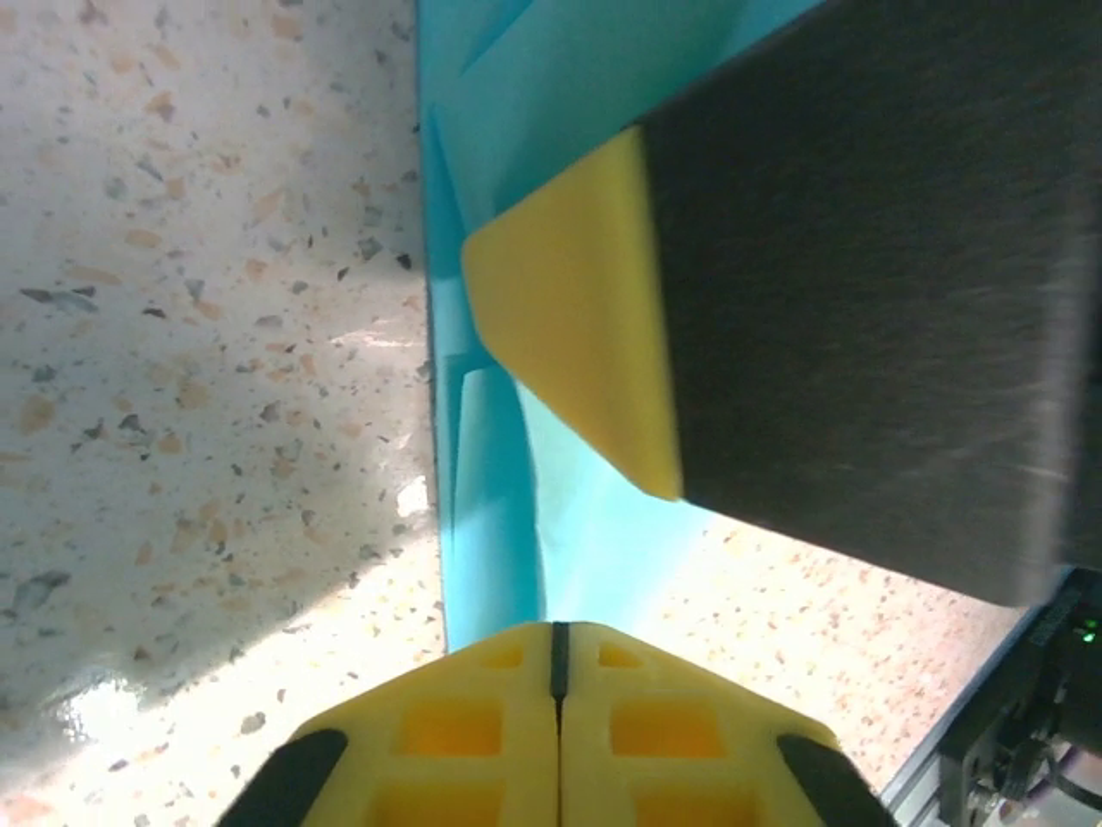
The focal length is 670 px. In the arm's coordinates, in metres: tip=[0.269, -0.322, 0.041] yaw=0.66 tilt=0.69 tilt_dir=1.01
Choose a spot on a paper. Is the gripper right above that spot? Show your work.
Paper: pixel (500, 552)
Going straight down, the gripper lands at: (454, 575)
Error right in the image ≈ 0.010 m
Error up in the image ≈ 0.001 m
Image right, in the arm's axes = (cos(yaw), sin(yaw)) = (cos(0.66), sin(0.66)) = (0.790, 0.613)
Image up, in the arm's axes = (-sin(yaw), cos(yaw)) = (-0.613, 0.790)
Move = error right × image right + error up × image up = 0.010 × (0.790, 0.613) + 0.001 × (-0.613, 0.790) = (0.007, 0.007) m
Goal = tip + move = (0.269, -0.322) + (0.007, 0.007) = (0.276, -0.315) m
Distance to move = √(0.007² + 0.007²) = 0.010 m
Lined up (within 0.02 m)? 0.010 < 0.02, so yes
